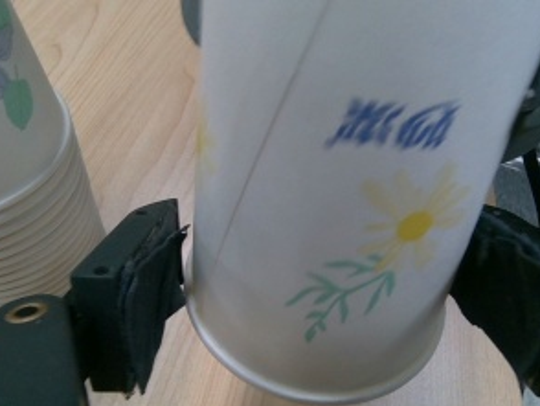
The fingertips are 10.8 centimetres off the table.
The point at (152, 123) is 0.0 centimetres above the table.
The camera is 20.2 centimetres above the table.
